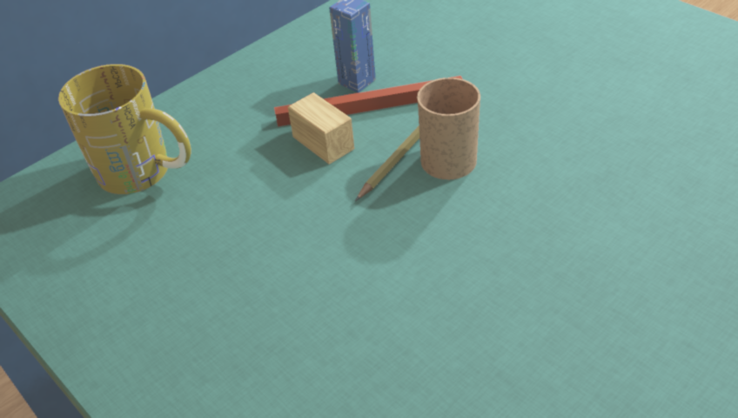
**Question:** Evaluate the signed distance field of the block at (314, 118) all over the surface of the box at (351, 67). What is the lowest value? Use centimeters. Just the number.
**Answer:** 6.1

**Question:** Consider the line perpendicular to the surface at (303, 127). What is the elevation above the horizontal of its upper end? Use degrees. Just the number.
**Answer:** 0

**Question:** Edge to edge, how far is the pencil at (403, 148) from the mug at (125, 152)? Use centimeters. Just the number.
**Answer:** 15.3

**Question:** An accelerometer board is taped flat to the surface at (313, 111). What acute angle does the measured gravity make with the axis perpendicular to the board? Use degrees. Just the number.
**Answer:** 0

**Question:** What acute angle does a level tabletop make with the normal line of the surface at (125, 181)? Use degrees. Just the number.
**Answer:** 4

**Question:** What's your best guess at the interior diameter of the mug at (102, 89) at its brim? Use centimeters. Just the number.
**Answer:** 7.1

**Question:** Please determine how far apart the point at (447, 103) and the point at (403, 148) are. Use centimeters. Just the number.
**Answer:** 5.9

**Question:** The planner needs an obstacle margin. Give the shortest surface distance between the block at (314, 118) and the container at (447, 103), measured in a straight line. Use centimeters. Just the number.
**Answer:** 6.5

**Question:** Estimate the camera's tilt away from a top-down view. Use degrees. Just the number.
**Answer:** 45

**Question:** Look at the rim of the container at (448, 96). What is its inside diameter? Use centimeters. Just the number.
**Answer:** 5.1

